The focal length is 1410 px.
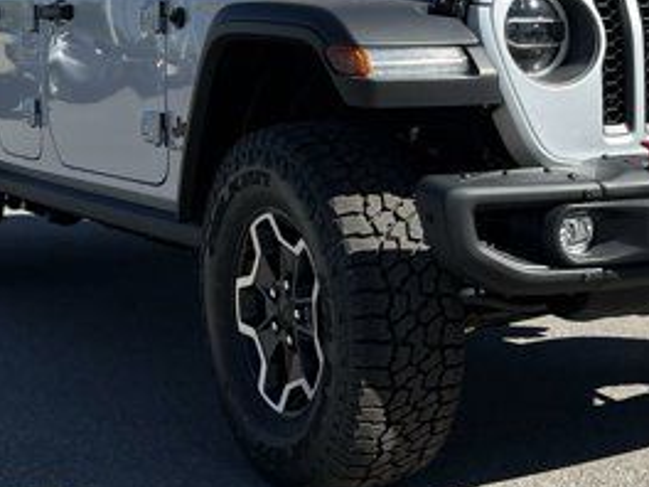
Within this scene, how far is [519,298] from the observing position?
332 cm

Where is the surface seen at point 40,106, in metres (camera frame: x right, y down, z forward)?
(-1.03, -0.50, 5.26)

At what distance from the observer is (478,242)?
118 inches

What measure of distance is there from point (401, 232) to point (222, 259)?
0.70 m

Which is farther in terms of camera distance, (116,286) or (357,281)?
(116,286)

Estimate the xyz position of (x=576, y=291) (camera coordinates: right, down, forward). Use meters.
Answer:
(0.55, 0.11, 3.08)

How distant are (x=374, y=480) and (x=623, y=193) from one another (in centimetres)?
95

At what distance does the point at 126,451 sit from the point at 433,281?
50.2 inches

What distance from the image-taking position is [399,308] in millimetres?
3234

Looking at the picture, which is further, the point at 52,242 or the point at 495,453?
the point at 52,242

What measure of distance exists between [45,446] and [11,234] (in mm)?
4344

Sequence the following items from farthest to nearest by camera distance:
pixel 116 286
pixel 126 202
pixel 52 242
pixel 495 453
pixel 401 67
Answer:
pixel 52 242 → pixel 116 286 → pixel 126 202 → pixel 495 453 → pixel 401 67

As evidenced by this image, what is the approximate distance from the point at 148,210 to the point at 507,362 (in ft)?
4.48

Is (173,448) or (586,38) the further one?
(173,448)

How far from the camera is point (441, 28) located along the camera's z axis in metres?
3.15

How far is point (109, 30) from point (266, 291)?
1.34 meters

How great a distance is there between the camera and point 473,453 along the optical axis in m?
3.97

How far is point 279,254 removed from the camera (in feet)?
12.1

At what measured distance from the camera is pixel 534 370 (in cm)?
483

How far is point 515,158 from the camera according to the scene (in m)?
3.23

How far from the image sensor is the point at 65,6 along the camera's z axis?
4949 mm

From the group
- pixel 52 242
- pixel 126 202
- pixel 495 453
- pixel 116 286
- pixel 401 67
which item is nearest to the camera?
pixel 401 67

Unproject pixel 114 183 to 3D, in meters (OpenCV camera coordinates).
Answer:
(-0.69, -0.20, 4.76)
